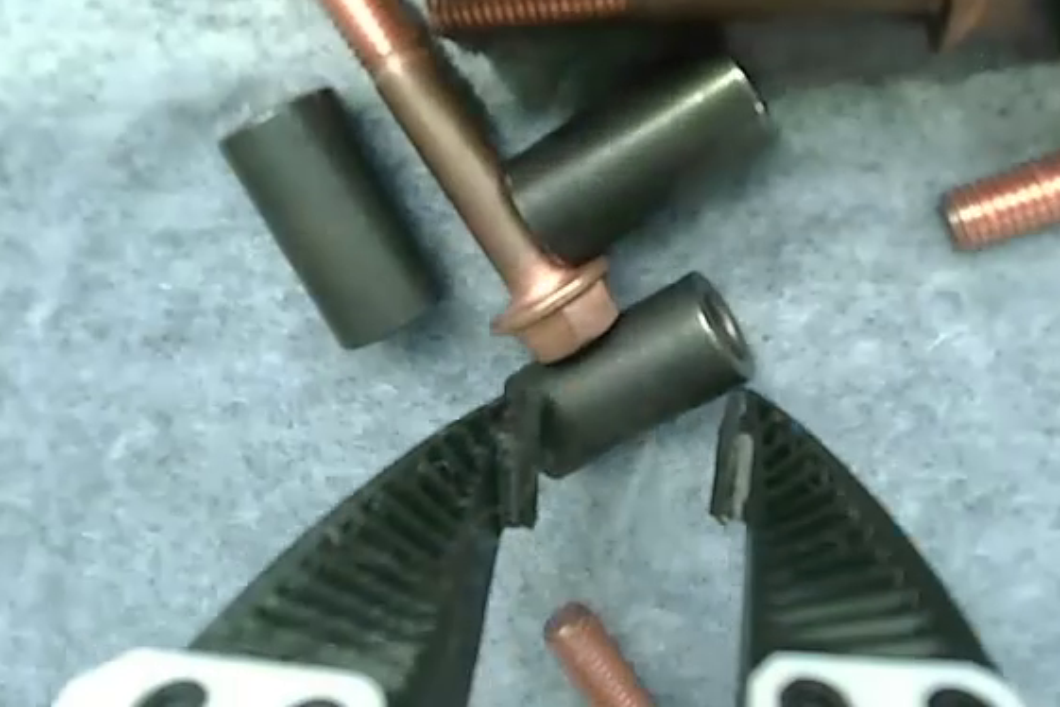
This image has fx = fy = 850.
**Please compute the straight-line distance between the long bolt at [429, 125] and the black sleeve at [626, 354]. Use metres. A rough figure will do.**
approx. 0.04 m

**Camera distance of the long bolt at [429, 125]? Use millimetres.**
approx. 116 mm

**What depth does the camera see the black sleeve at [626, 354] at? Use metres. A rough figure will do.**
approx. 0.12 m

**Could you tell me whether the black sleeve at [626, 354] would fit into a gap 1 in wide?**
yes

